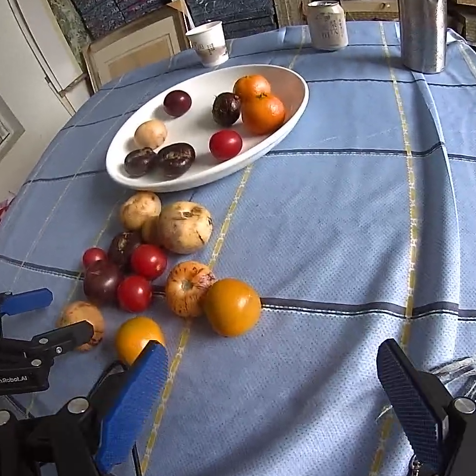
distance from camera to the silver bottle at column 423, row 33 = 29.5 cm.
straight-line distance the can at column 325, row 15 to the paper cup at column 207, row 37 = 21.7 cm.
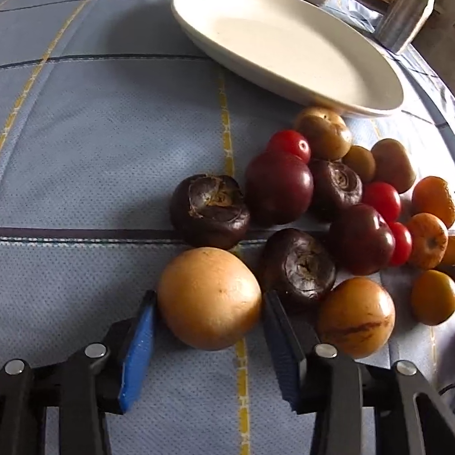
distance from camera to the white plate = 24.1 cm.
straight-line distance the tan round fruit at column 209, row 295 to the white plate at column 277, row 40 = 27.5 cm.
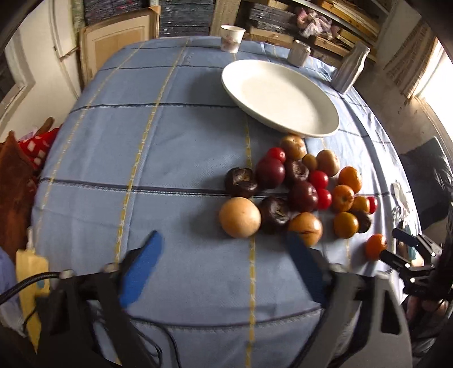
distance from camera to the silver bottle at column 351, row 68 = 33.6 cm.
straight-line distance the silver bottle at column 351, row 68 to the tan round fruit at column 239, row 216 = 57.7 cm.
